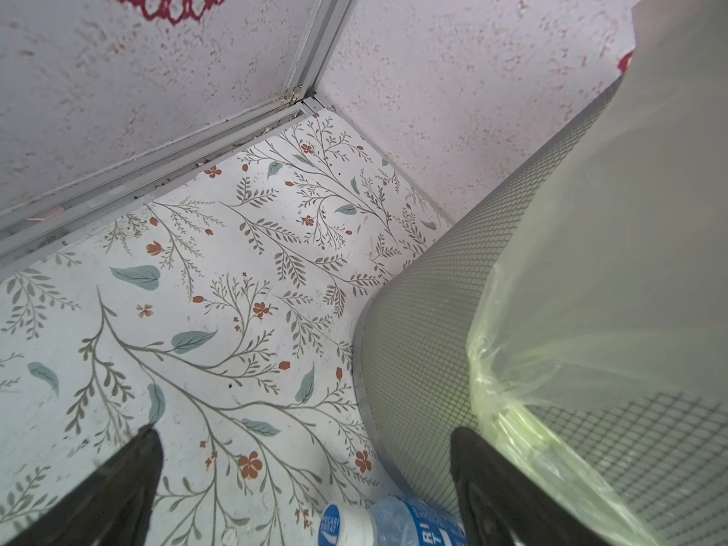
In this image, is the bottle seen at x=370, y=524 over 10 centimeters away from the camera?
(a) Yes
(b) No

a

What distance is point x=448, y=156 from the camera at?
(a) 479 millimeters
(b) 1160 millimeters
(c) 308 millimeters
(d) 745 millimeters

a

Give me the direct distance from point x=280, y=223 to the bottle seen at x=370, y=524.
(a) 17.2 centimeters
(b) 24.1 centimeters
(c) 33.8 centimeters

b

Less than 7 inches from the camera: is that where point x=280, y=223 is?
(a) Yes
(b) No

b

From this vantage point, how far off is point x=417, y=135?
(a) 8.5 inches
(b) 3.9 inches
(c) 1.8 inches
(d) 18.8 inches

d

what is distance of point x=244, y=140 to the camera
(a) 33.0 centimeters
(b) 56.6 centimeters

a

